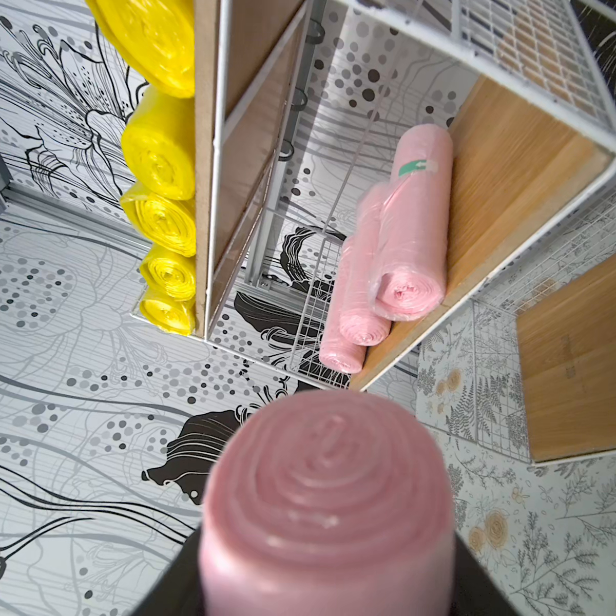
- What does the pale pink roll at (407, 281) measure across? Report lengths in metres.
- 0.049 metres
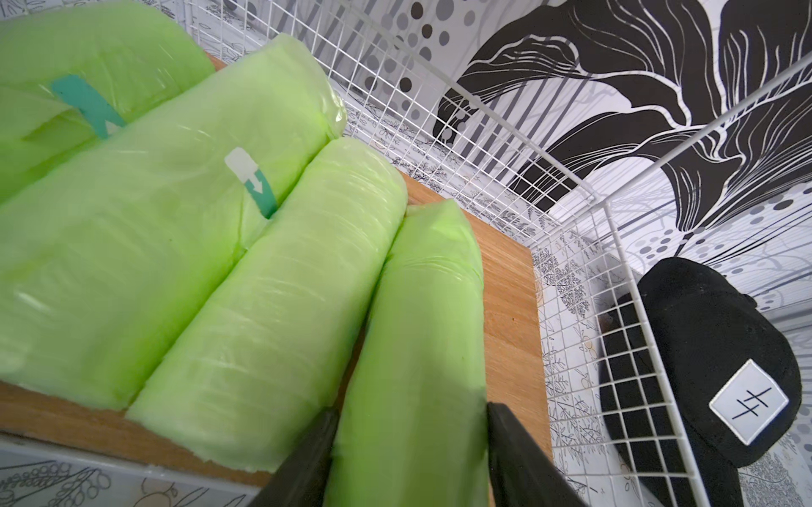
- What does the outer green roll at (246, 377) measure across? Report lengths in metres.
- 0.047 metres
